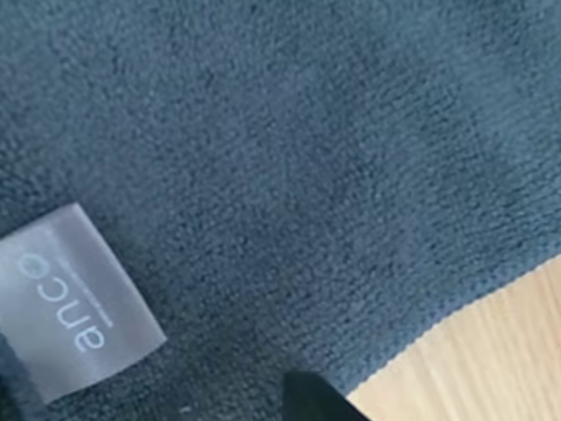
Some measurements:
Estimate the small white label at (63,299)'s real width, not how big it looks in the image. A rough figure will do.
19 mm.
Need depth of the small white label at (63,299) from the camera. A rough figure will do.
94 mm.
